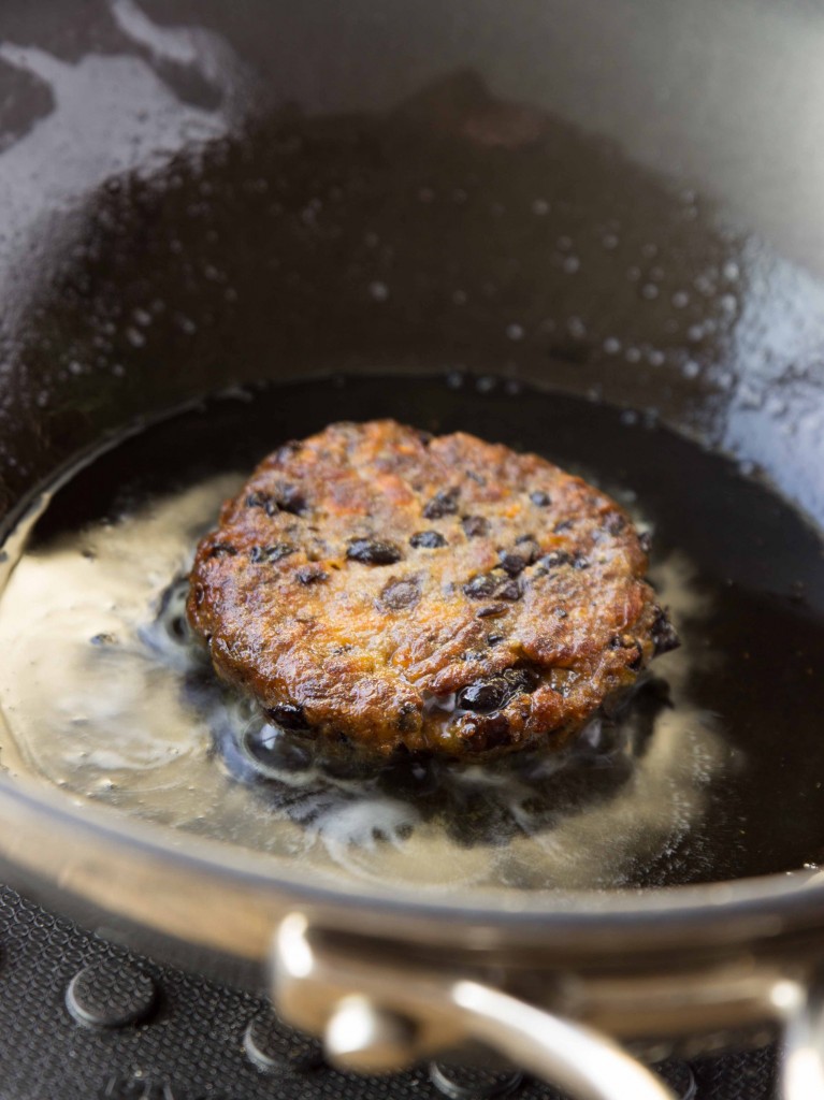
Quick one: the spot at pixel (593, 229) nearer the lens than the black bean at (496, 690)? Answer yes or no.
no
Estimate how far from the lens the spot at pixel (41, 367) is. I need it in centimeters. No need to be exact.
37 cm
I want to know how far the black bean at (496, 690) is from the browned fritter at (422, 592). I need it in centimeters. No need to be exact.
3 cm
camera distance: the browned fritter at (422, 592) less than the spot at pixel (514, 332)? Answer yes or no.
yes
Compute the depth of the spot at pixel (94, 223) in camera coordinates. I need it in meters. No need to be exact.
0.38 m
